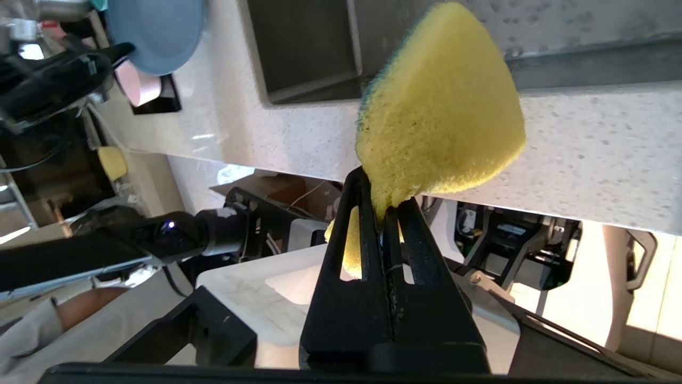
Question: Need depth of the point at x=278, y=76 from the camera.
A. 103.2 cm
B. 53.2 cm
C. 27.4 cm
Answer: B

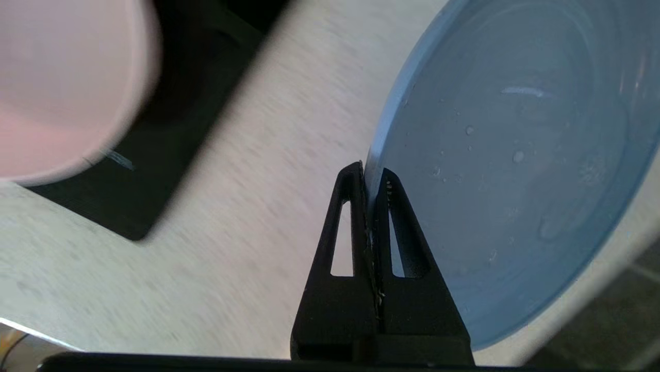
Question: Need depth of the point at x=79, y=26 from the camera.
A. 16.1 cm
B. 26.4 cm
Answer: A

